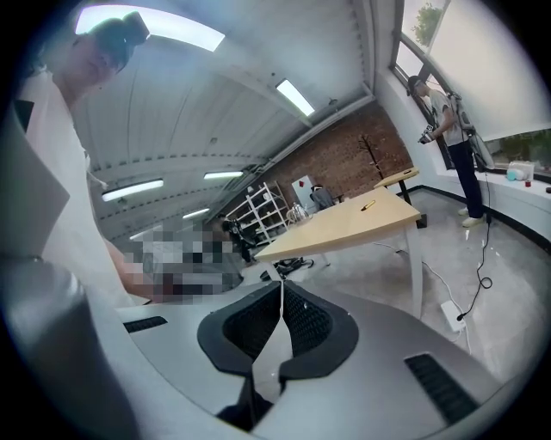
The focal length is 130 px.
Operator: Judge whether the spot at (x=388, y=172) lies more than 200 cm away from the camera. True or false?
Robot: true
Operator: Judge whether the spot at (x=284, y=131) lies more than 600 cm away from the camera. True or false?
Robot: false
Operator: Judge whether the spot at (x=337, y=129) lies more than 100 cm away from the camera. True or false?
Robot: true
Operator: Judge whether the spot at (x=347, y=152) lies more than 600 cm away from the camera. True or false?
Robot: false
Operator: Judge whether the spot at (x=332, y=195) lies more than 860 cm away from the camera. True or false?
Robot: false
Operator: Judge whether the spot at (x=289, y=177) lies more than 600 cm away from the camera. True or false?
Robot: false
